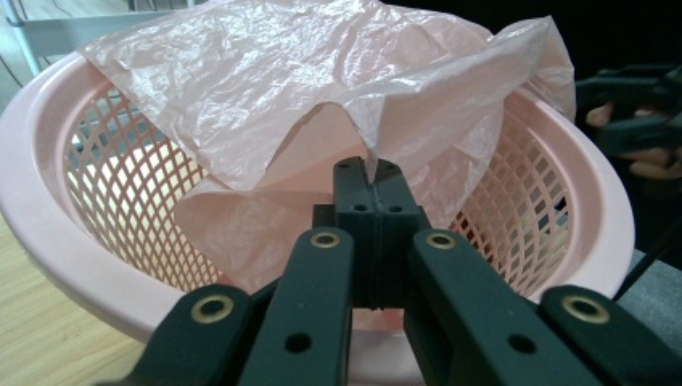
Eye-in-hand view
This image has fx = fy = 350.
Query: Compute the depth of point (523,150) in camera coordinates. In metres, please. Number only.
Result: 0.212
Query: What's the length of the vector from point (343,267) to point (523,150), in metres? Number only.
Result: 0.187
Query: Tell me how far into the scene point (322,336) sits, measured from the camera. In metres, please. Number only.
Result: 0.052
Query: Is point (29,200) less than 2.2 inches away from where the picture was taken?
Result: no
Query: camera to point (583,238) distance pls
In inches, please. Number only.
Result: 5.2
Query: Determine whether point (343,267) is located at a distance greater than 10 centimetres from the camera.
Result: no
